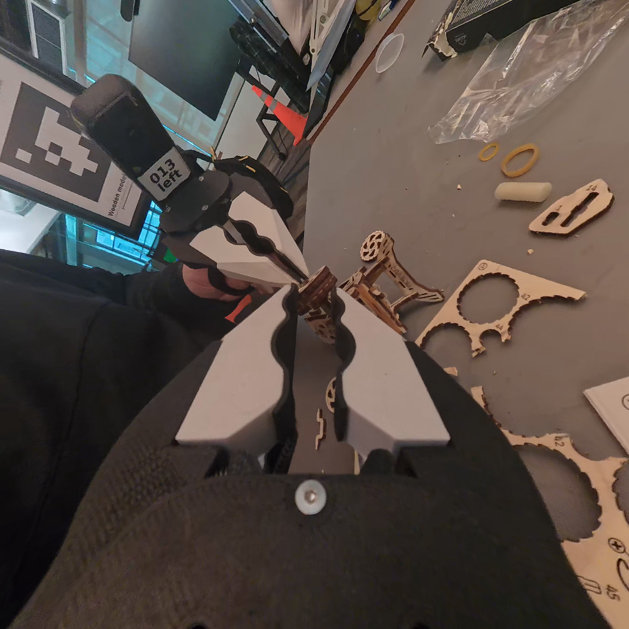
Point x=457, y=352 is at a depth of 15.9 cm.
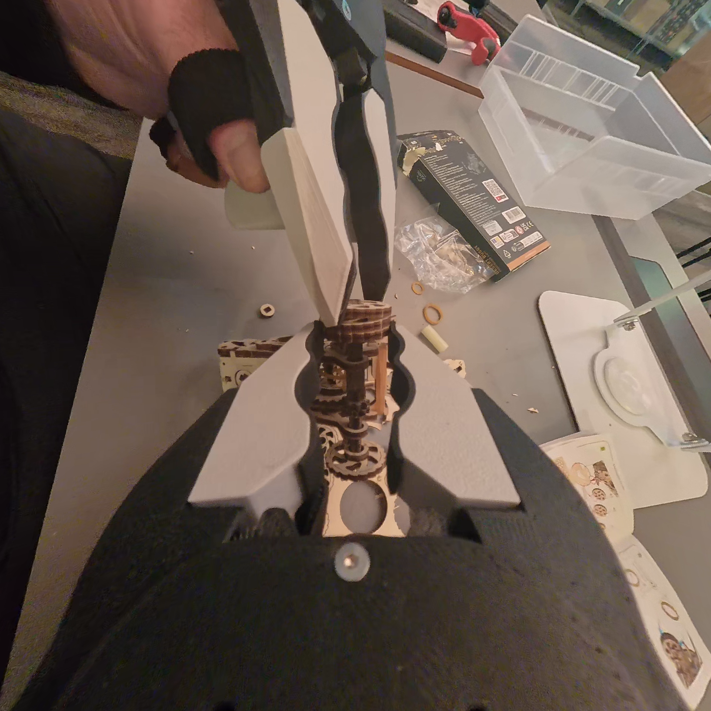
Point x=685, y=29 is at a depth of 345.5 cm.
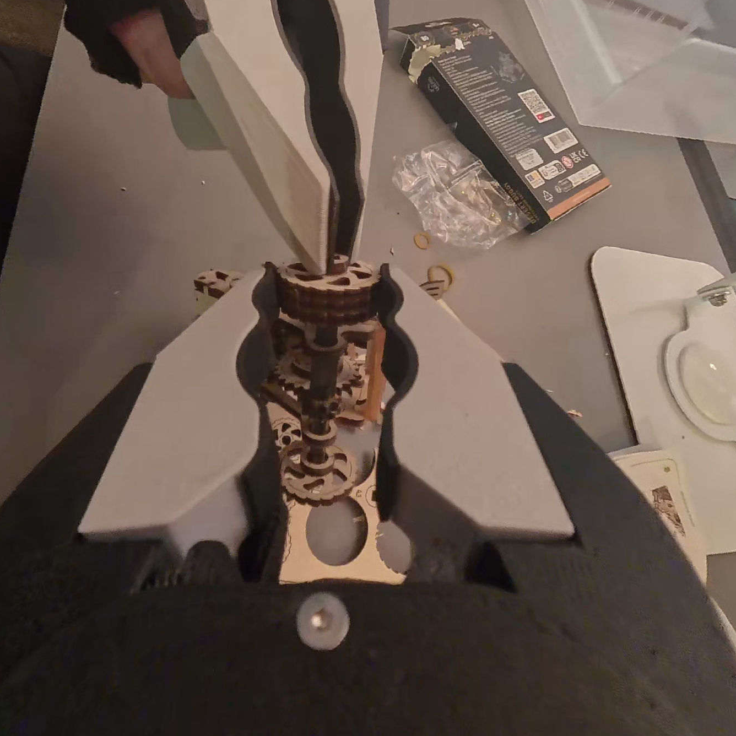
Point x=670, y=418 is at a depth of 35.0 cm.
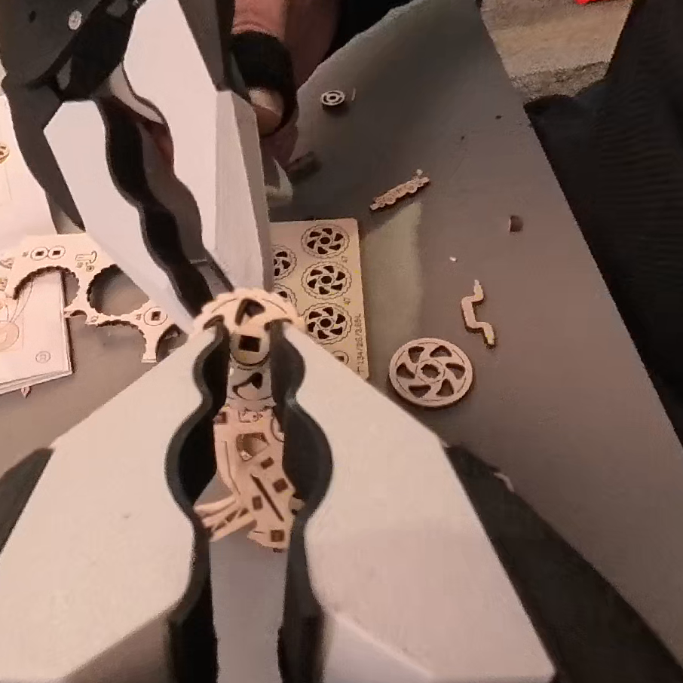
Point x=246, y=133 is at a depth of 17.4 cm.
